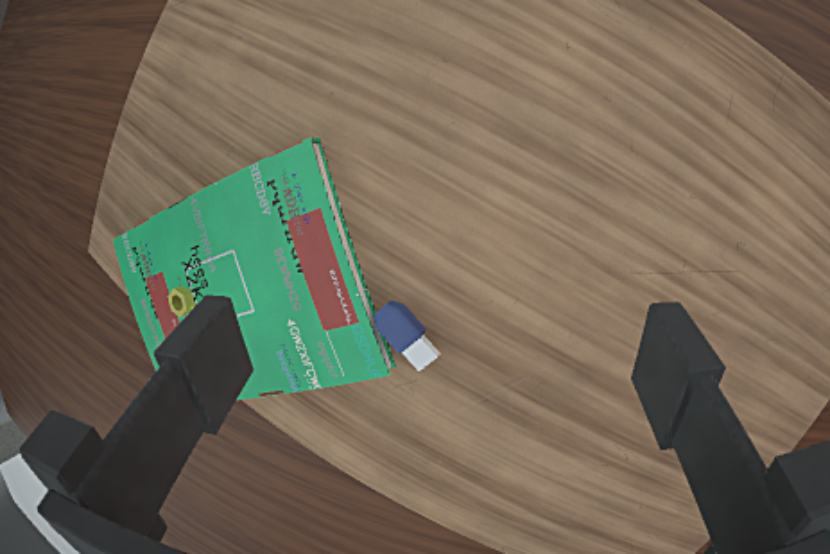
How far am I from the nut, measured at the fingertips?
21.6 cm.
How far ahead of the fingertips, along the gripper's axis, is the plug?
8.8 cm.
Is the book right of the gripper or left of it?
Left.
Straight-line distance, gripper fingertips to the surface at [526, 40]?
15.7 cm.
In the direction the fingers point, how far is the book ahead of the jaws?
10.7 cm.
